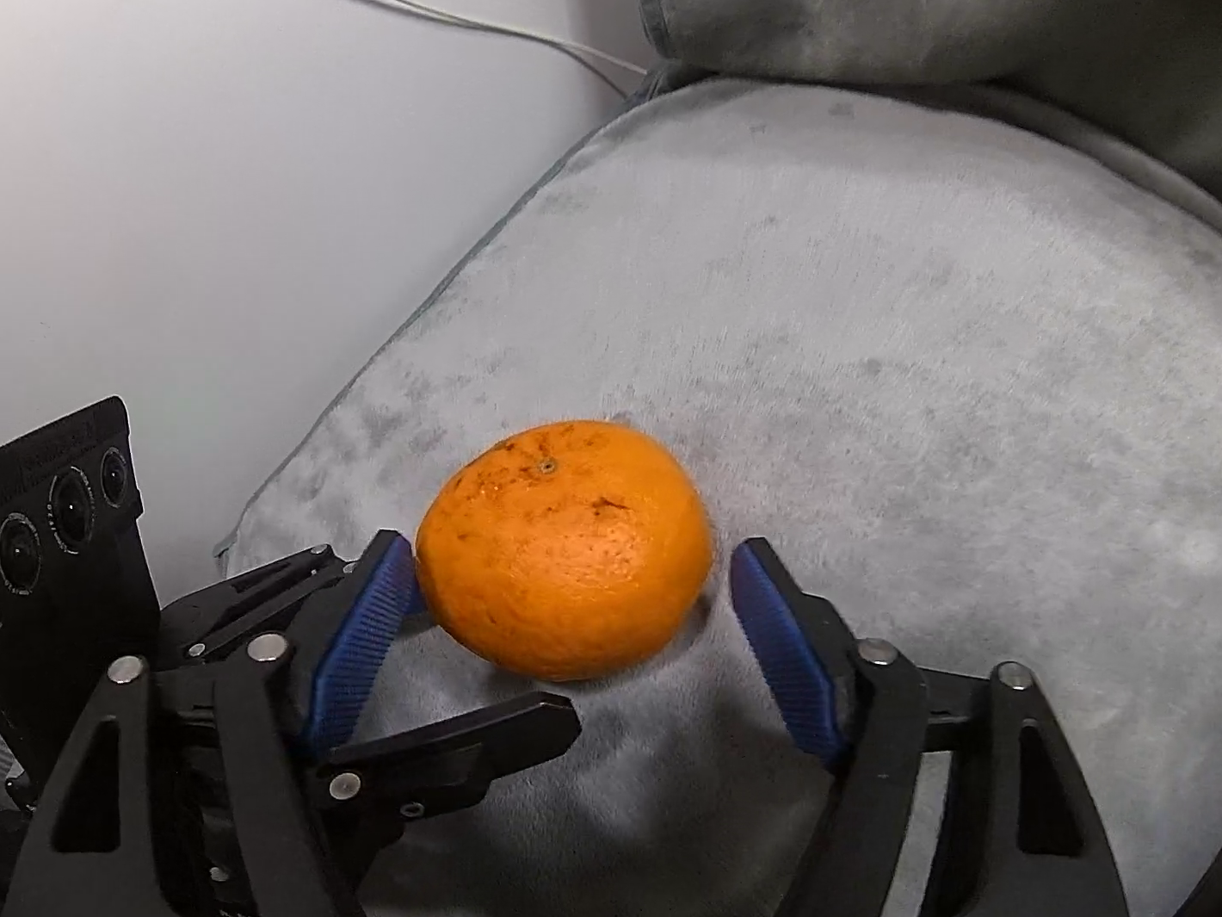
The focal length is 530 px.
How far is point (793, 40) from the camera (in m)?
0.210
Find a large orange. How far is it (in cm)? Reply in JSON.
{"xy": [564, 550], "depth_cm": 10.4}
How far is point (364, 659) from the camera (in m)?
0.083
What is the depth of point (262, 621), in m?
0.133
